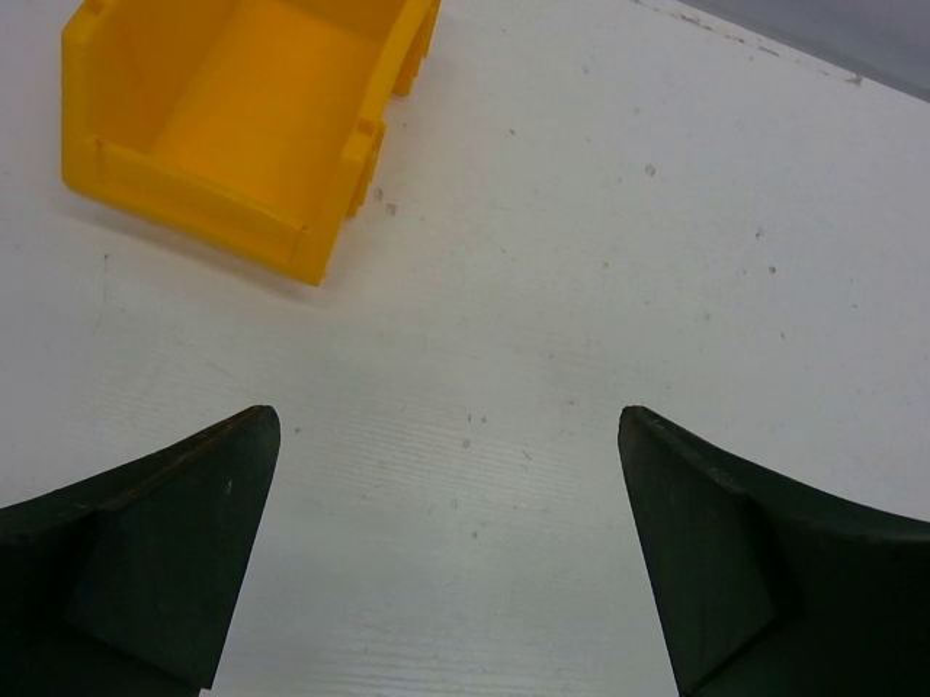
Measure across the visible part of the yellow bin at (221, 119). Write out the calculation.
Actual span ~ 13.2 cm
Opposite edges: (63, 141), (379, 141)
Span in pixels = 379 - 63 = 316 px
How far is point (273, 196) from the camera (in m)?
0.300
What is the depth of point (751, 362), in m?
0.361
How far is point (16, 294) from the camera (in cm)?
25.5
